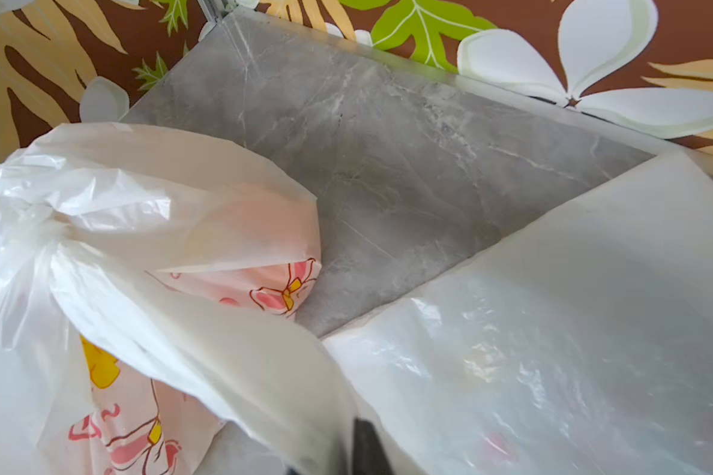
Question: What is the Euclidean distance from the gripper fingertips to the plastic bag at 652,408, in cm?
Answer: The fingertips are 23.1 centimetres from the plastic bag at 652,408.

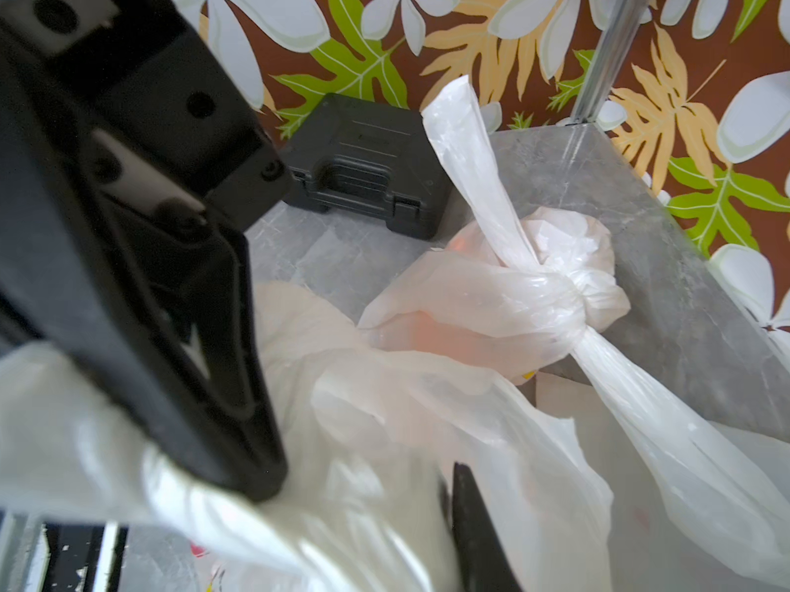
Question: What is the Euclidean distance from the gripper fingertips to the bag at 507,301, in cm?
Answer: The fingertips are 16.1 centimetres from the bag at 507,301.

